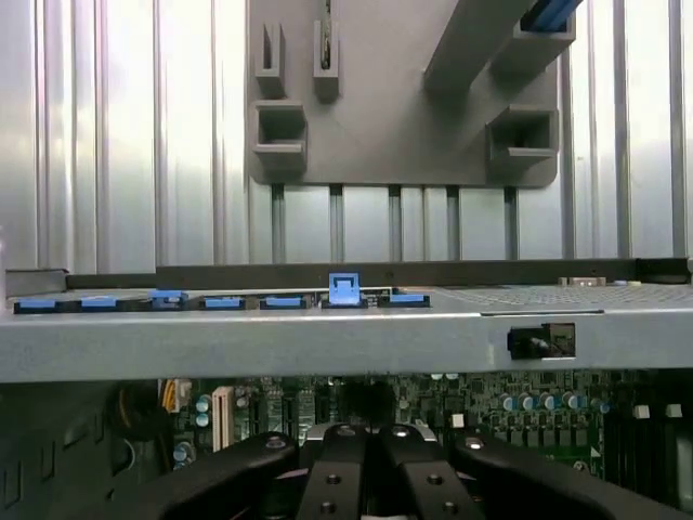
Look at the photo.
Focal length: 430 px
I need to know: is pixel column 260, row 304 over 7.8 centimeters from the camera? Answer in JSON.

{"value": true}

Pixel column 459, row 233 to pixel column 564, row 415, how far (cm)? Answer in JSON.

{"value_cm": 13.5}

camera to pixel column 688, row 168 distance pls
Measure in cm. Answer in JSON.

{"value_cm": 29.5}

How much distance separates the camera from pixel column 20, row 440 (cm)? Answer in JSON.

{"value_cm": 15.1}

